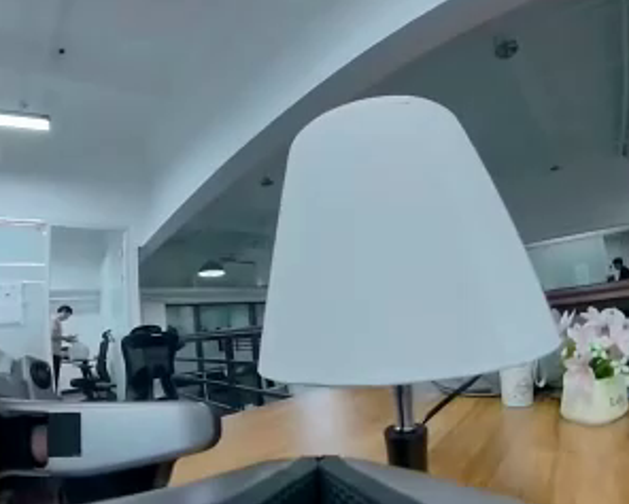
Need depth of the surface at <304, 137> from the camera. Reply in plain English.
Seen from the camera, the surface at <304, 137> lies at a depth of 20.7 cm.
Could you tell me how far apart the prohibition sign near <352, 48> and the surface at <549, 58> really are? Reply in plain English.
I don't see a prohibition sign.
